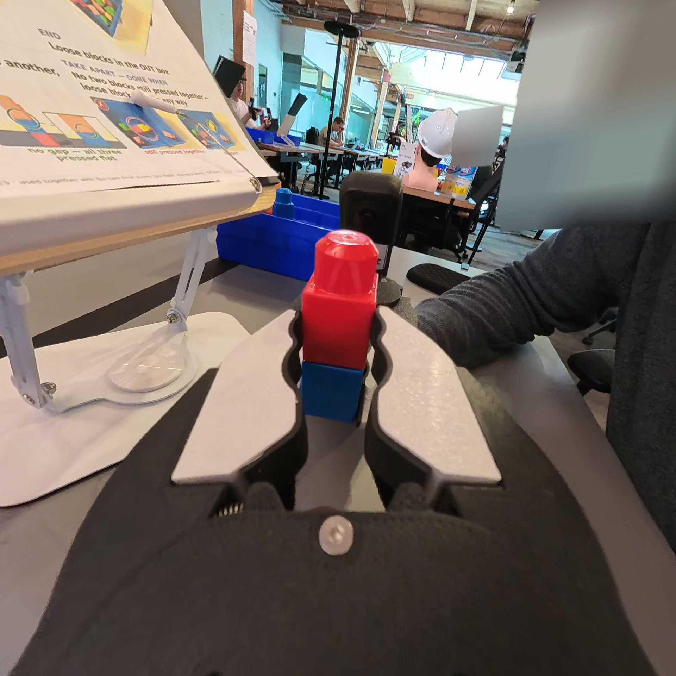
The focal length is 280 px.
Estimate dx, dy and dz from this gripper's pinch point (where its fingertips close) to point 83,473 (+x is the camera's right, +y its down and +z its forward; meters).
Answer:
(-0.178, 0.105, 0.056)

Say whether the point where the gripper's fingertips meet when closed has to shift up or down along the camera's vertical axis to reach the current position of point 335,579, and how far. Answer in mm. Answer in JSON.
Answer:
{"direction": "down", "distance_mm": 48}

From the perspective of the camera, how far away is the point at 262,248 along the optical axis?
49.5 centimetres

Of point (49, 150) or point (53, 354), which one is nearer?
point (49, 150)

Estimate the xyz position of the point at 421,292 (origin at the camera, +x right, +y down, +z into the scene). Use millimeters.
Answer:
(170, -93, 576)

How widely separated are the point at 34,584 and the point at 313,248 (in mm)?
444

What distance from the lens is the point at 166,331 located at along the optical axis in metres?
0.326

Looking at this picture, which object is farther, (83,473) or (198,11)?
(198,11)

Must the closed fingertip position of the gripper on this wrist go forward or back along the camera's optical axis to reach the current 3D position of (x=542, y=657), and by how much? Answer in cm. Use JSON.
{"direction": "back", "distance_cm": 10.5}

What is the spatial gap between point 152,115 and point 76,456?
0.838ft

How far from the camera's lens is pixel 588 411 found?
14.20 inches

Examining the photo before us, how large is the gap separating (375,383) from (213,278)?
396mm

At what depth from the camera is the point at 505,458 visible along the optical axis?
0.215ft

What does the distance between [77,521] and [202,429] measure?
7.64 inches

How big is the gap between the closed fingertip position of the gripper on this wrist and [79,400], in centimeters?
24.5

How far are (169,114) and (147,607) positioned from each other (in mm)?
297

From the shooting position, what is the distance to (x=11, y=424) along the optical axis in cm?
21.7

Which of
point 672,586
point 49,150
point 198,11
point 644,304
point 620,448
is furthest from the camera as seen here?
point 198,11

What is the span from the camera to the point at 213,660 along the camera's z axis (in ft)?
0.121

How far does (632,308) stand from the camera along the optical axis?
28.8 centimetres

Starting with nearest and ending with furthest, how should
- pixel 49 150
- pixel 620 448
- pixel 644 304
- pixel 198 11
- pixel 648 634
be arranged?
1. pixel 49 150
2. pixel 648 634
3. pixel 644 304
4. pixel 620 448
5. pixel 198 11

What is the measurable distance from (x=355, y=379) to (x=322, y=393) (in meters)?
0.020

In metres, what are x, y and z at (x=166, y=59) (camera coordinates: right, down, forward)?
(-0.141, -0.229, 0.233)

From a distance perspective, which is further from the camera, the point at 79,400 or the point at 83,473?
the point at 79,400

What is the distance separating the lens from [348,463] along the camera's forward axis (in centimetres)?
24.5

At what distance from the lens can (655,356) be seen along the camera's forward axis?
259 mm

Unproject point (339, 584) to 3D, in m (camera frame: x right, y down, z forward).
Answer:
(0.000, 0.038, 0.043)
